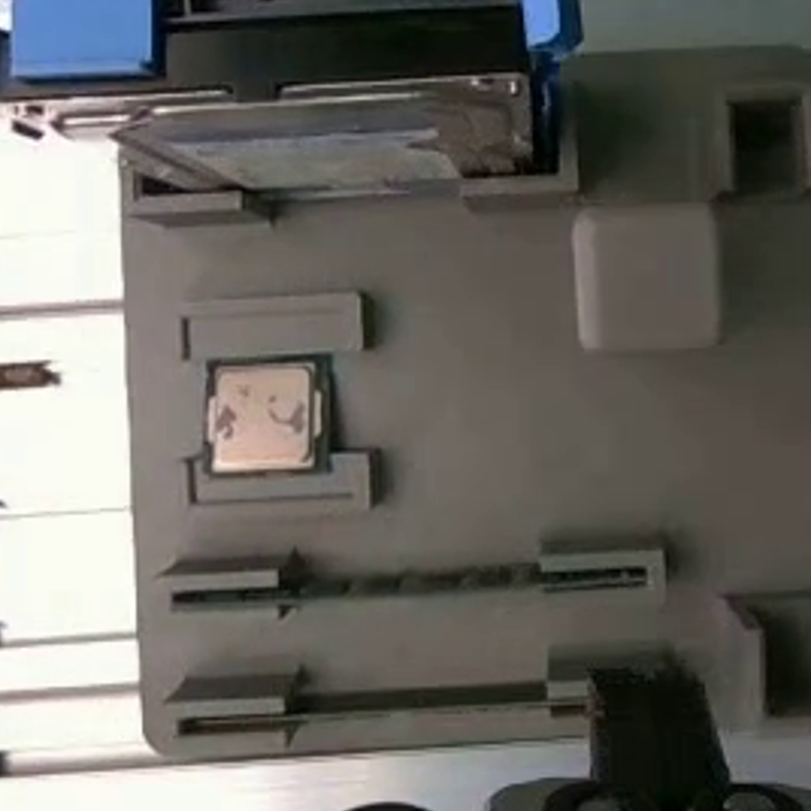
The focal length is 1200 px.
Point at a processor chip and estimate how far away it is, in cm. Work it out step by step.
Position in the image: (267, 403)
Edges: (210, 419), (319, 419)
Apparent size = 319 - 210 = 109 px
Actual size ~ 3.3 cm
Distance from the camera = focal length * actual size / apparent size = 1200 * 3.3 / 109 = 36.3 cm
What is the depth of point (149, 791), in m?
0.369
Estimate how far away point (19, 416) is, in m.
0.373
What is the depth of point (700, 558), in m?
0.367
